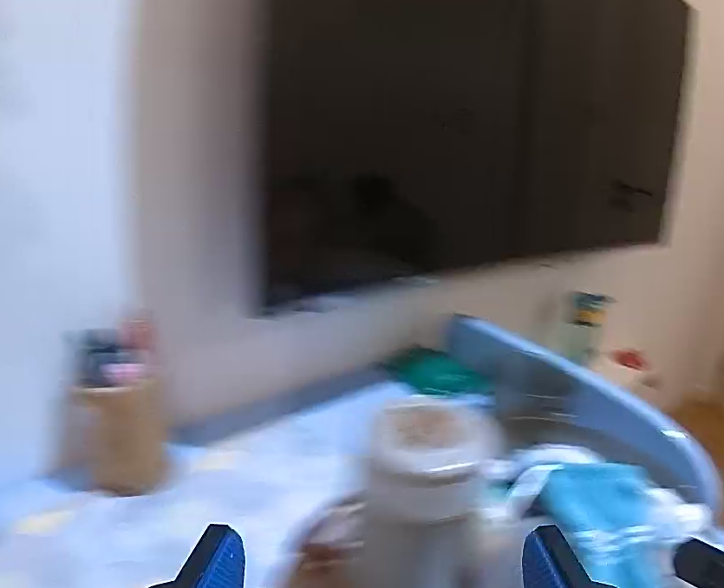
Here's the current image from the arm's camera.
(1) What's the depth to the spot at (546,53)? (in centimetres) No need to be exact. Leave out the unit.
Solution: 63
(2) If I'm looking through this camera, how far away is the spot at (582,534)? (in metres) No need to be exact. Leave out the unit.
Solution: 0.32
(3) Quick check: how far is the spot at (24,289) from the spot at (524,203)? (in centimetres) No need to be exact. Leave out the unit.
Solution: 59
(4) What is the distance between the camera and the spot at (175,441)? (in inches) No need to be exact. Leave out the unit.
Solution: 22
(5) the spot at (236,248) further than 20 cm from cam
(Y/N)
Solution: Y
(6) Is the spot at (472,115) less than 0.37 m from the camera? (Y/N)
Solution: N
